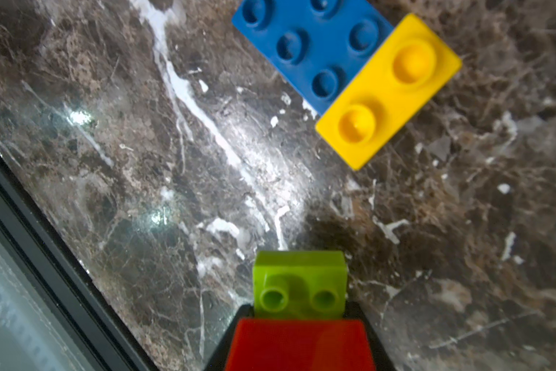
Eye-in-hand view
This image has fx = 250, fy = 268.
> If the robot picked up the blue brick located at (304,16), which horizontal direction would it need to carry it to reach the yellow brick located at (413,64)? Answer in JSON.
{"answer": "right"}
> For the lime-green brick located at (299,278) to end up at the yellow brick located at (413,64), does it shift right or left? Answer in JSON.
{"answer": "right"}
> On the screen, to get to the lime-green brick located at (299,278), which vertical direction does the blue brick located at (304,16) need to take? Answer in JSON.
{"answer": "down"}
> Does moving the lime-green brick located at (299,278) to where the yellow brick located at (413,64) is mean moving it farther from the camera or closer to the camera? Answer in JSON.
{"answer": "closer"}
